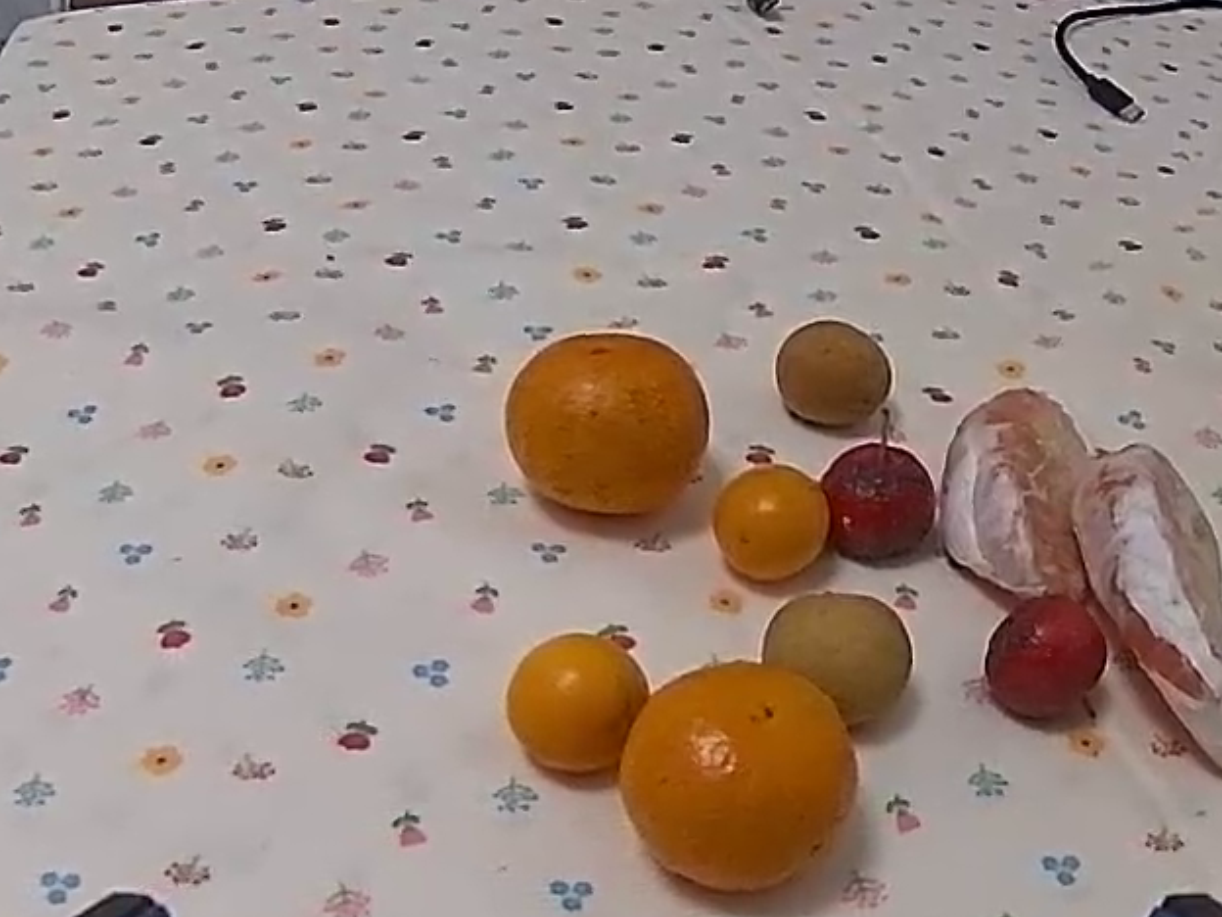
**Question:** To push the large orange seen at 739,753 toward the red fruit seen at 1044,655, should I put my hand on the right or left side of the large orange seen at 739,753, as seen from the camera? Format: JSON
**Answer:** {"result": "left"}

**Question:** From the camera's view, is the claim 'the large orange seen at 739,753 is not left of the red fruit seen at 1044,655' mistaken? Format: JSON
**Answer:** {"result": "yes"}

